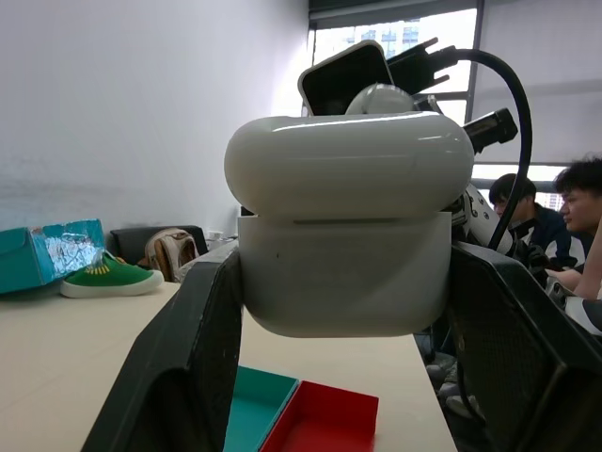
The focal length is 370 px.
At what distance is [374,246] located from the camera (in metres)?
0.09

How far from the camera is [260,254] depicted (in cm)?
9.0

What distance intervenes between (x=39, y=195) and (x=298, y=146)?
1047 millimetres

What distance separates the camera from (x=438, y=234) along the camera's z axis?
8.5 centimetres

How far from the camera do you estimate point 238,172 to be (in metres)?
0.08

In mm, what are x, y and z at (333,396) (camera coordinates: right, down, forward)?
(35, 148, 341)

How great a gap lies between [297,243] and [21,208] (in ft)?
3.33

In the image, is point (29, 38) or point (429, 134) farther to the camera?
point (29, 38)

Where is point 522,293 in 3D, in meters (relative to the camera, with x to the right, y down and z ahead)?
(0.041, 0.010, 0.067)

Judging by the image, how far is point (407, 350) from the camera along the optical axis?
0.56 metres

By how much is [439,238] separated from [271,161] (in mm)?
42

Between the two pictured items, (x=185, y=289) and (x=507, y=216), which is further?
(x=507, y=216)

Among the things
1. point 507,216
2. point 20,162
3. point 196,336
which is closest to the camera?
point 196,336

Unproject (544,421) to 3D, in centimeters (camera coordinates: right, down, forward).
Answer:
(4.2, 3.1, 6.3)

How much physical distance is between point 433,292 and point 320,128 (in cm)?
4.4

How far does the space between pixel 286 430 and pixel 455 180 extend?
305 millimetres

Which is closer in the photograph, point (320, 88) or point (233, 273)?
point (233, 273)

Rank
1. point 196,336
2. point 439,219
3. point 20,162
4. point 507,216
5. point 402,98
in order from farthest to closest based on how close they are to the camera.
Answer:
point 20,162 → point 507,216 → point 402,98 → point 439,219 → point 196,336

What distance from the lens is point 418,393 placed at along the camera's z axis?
0.43 metres

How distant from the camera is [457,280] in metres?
0.09

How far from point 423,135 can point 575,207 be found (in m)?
1.27

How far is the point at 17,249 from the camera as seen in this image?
2.096ft

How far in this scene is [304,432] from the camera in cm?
33.0
